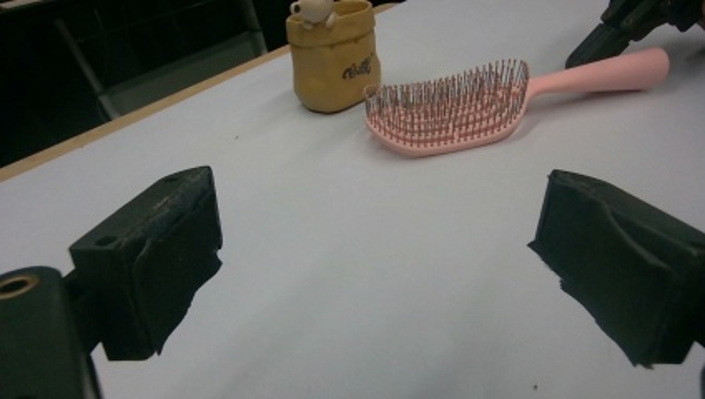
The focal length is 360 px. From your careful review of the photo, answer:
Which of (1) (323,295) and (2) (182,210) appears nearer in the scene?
(2) (182,210)

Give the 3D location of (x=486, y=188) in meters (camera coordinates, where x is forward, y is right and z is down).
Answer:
(0.221, 0.082, -0.007)

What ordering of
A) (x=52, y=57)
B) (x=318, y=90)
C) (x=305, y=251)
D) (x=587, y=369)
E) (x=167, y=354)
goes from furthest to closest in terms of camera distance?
(x=52, y=57) > (x=318, y=90) > (x=305, y=251) > (x=167, y=354) > (x=587, y=369)

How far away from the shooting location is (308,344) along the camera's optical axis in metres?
0.158

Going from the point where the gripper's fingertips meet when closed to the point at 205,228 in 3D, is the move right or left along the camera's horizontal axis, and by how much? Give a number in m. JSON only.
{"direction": "left", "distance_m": 0.046}

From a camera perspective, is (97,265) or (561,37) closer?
(97,265)

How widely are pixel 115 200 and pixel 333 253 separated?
0.188 meters

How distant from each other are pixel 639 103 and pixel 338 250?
25.6 cm

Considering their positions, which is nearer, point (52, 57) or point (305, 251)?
point (305, 251)

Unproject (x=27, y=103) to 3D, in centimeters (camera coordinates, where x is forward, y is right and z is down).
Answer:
(129.9, -117.9, -34.8)

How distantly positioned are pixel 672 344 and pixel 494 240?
12.8cm

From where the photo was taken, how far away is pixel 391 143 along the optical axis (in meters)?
0.259

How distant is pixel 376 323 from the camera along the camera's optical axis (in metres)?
0.162

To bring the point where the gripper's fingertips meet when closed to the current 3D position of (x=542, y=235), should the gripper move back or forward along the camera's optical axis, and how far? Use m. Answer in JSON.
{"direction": "back", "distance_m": 0.021}

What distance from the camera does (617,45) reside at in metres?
0.278

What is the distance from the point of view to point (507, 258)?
0.179m

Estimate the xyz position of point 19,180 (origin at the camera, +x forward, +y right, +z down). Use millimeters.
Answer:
(324, -302, -18)

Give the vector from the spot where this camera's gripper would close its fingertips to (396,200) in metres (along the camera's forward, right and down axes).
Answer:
(0.114, 0.018, -0.002)

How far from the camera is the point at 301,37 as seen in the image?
295mm

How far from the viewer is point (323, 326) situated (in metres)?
0.165

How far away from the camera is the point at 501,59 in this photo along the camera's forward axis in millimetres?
372

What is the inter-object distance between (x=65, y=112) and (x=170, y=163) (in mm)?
1464

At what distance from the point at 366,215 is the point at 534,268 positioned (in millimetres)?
94

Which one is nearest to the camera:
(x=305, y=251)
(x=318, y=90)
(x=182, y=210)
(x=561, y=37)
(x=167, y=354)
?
(x=182, y=210)

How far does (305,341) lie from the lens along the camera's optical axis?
0.160 m

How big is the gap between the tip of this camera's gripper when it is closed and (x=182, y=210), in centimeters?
5.7

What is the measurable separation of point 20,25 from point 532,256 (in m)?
1.157
